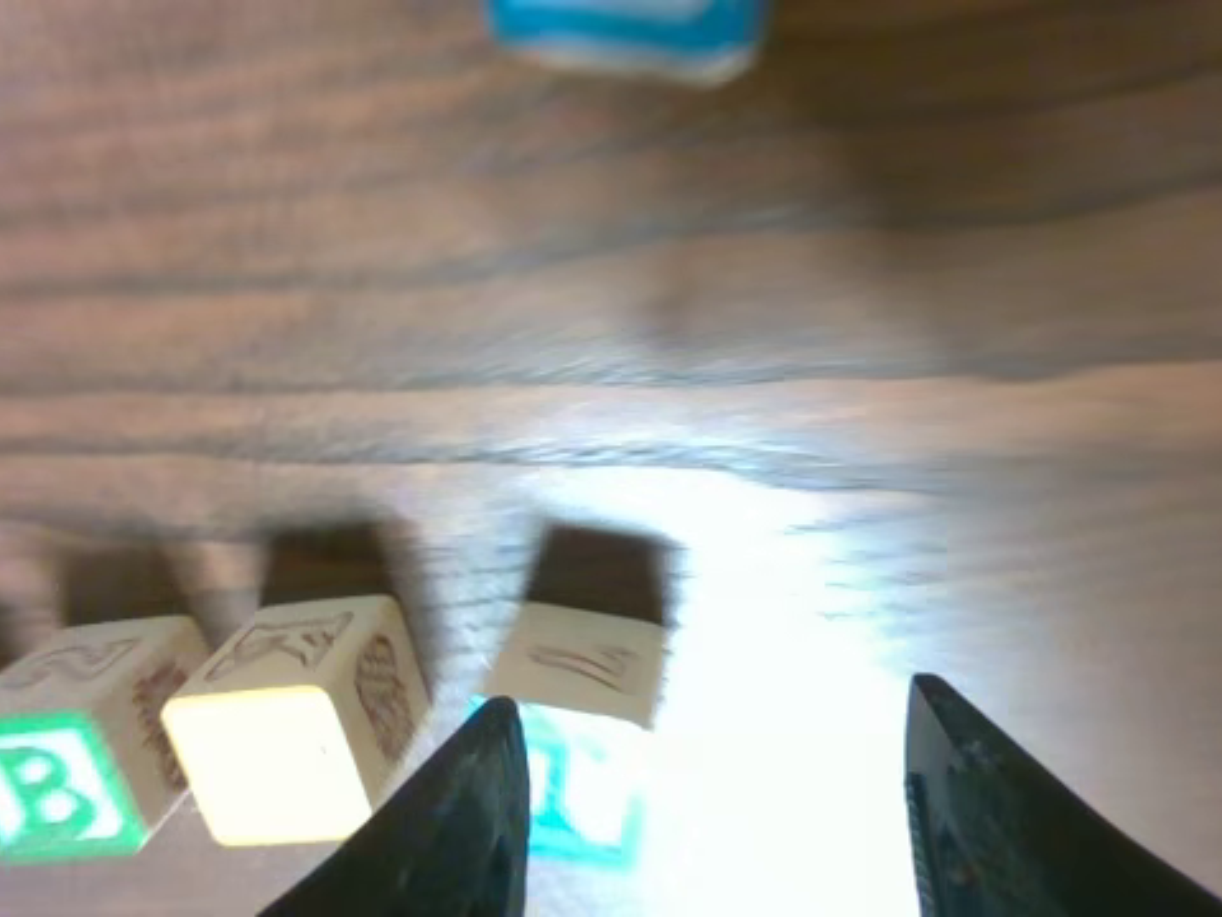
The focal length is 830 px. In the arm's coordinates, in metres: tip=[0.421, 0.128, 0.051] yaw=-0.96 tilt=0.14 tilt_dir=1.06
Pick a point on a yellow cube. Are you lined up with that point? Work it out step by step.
Yellow cube: at (291, 722)
Going straight down, the gripper lands at: (714, 545)
Error right in the image ~ -0.068 m
Error up in the image ~ -0.022 m
Image right, in the arm's axes = (cos(yaw), sin(yaw)) = (cos(-0.96), sin(-0.96)) = (0.574, -0.819)
Image up, in the arm's axes = (-sin(yaw), cos(yaw)) = (0.819, 0.574)
Move = error right * image right + error up * image up = -0.068 * (0.574, -0.819) + (-0.022) * (0.819, 0.574) = (-0.057, 0.043) m
New position = tip + move = (0.421, 0.128) + (-0.057, 0.043) = (0.364, 0.171) m
Distance to move = sqrt((-0.057)**2 + 0.043**2) = 0.071 m
Lined up (within 0.02 m)? 0.071 >= 0.02, so no
